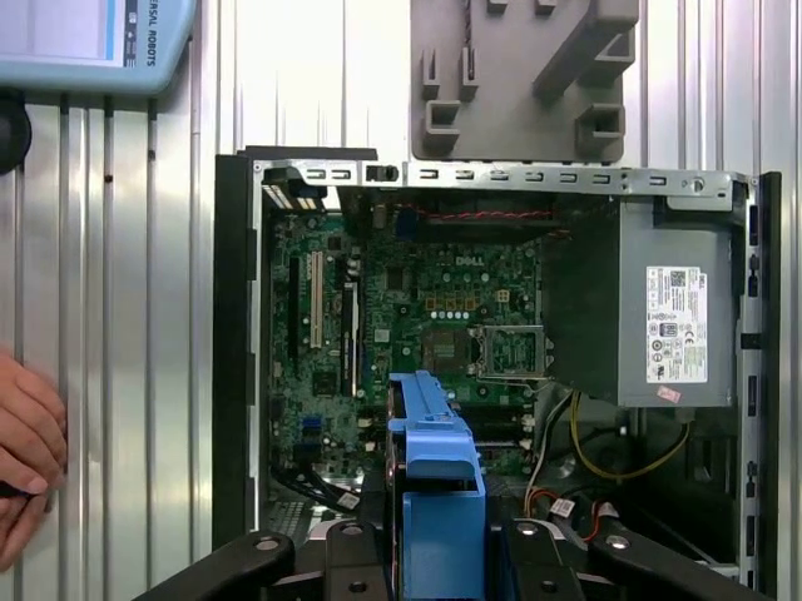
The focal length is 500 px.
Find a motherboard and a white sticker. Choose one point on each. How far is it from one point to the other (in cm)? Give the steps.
Motherboard: at (330, 393), depth ≈ 45.3 cm
White sticker: at (674, 288), depth ≈ 32.9 cm
Difference in the image plane ≈ 26.3 cm
Depth difference = 45.3 - 32.9 = 12.4 cm
Distance = √(difference in the image plane² + depth difference²) = √(26.3² + 12.4²) = 29.1 cm
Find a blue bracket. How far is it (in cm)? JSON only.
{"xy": [444, 520], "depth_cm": 12.6}
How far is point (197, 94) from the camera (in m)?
0.469
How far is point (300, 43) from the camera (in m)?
0.475
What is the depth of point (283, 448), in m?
0.449
